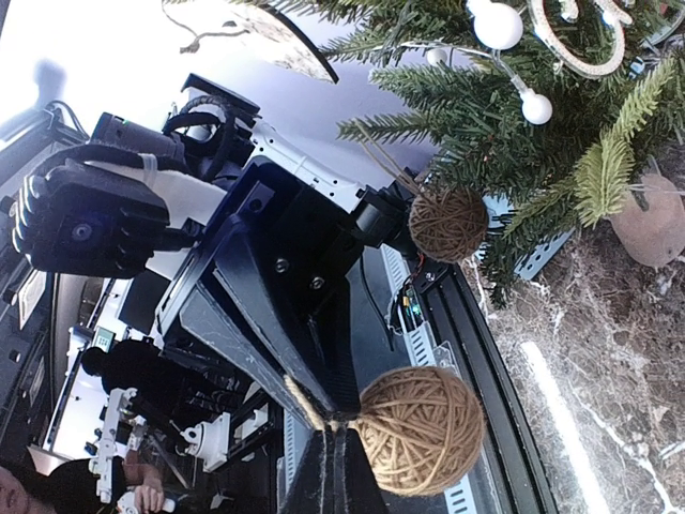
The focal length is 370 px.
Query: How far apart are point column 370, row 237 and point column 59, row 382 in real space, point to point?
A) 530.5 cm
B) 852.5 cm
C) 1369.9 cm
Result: A
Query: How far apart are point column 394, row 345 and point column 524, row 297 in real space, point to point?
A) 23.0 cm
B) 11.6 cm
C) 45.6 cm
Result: A
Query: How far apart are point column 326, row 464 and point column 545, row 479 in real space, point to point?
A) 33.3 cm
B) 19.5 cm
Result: A
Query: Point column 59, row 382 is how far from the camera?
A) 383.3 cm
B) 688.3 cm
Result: A
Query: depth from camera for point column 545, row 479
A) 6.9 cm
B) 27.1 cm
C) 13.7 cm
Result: B
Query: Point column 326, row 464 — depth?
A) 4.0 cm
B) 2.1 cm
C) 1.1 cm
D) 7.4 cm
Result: D
